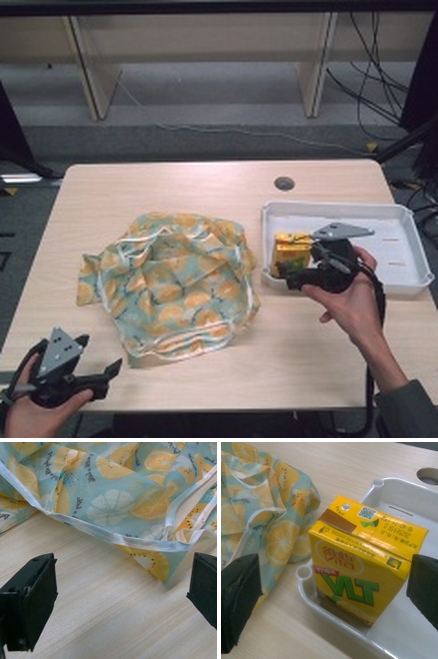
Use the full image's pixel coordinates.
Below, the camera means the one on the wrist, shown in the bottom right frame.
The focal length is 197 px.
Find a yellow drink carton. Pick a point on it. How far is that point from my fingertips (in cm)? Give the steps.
Where the fingertips would meet: pixel (331, 561), depth ≈ 11.2 cm
Yellow drink carton: pixel (359, 564), depth ≈ 11.9 cm
Ahead = object depth − fingertip depth = 11.9 − 11.2 = 0.7 cm
Right of the fingertips ≈ 1.8 cm
Down from the fingertips ≈ 0.2 cm
Distance = √(ahead² + right² + down²) = √(0.7² + 1.8² + 0.2²) = 1.9 cm
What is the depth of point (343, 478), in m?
0.332
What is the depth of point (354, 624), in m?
0.193
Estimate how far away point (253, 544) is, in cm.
17.9
